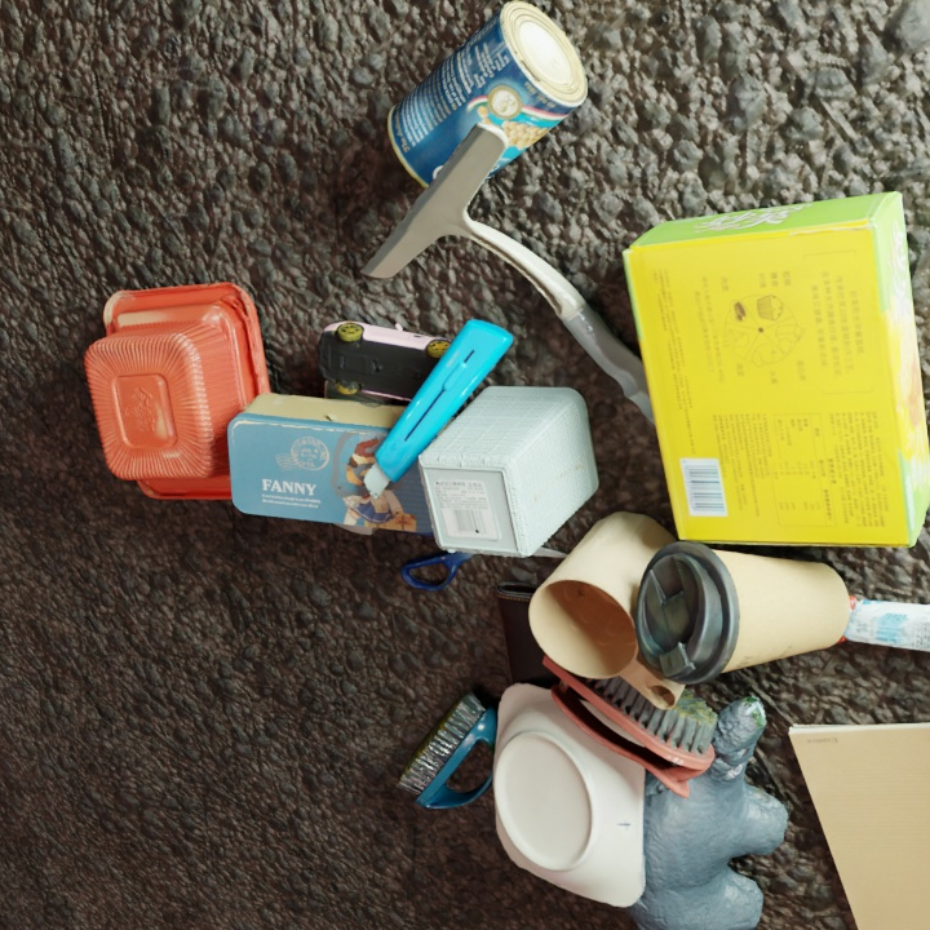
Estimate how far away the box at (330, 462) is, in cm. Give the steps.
Opposite edges: (228, 458), (420, 475)
True size across the line of sight ≈ 15.0 cm
Size in pixels = √((420 - 228)² + (475 - 458)²) = 193 px
Focal length ≈ 1190 px
Depth = focal length · true size / size in pixels = 1190 · 15.0 / 193 = 92.5 cm
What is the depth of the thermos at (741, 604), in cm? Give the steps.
Opposite edges: (635, 602), (842, 636)
True size across the line of sight ≈ 14.0 cm
Size in pixels = √((842 - 635)² + (636 - 602)²) = 210 px
Depth = focal length · true size / size in pixels = 1190 · 14.0 / 210 = 79.3 cm
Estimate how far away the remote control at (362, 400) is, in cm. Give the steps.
Opposite edges: (353, 385), (373, 532)
True size across the line of sight ≈ 12.2 cm
Size in pixels = √((373 - 353)² + (532 - 385)²) = 148 px
Depth = focal length · true size / size in pixels = 1190 · 12.2 / 148 = 98.1 cm
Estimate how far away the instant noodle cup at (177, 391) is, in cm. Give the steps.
Opposite edges: (177, 286), (177, 499)
True size across the line of sight ≈ 17.7 cm
Size in pixels = 499 - 286 = 213 px
Depth = focal length · true size / size in pixels = 1190 · 17.7 / 213 = 98.9 cm
